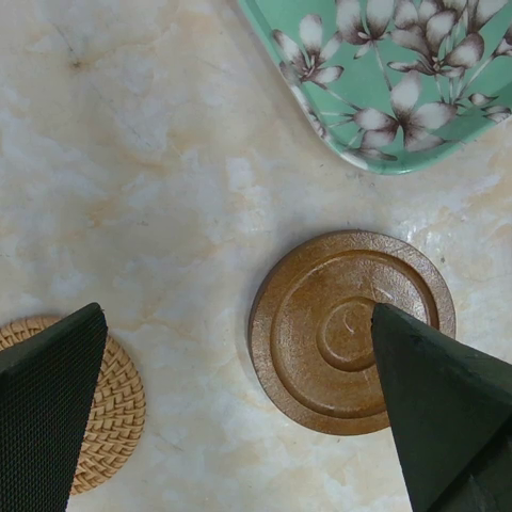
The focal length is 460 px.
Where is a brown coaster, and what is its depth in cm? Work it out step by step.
Position in the image: (354, 269)
Endpoints: (283, 411), (405, 244)
Apparent span = sqrt((405 - 283)^2 + (411 - 244)^2) = 207 px
Real span: about 10.7 cm
Distance from the camera = focal length * real span / apparent span = 460 * 10.7 / 207 = 23.8 cm
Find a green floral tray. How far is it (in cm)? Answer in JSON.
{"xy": [408, 72], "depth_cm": 22.9}
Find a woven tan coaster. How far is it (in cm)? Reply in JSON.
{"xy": [115, 424], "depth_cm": 24.3}
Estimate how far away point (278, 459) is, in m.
0.257
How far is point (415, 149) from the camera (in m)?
0.230
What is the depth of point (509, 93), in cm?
22.9
